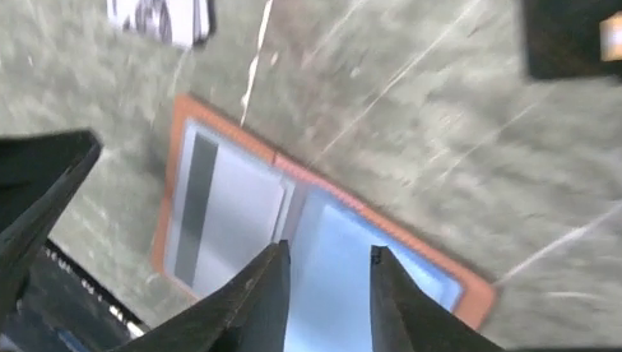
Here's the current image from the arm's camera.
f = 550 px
Query: Need to know how much deeper the spot at pixel (357, 183) is than the spot at pixel (533, 8). Give it in millimeters.
Result: 60 mm.
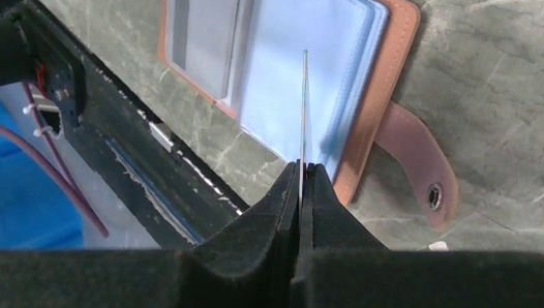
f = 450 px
Query: Need to know how much deeper the spot at pixel (232, 134) is than the spot at pixel (304, 99). Give it in millimeters.
Result: 77 mm.
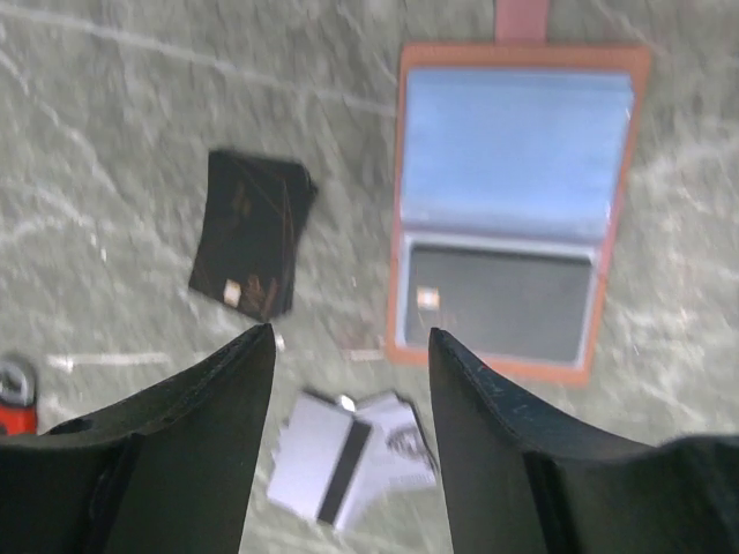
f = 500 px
Query: Need to know how much deeper the spot at pixel (431, 515) is than the spot at pixel (395, 181). Give it in millimeters.
Result: 55 mm.
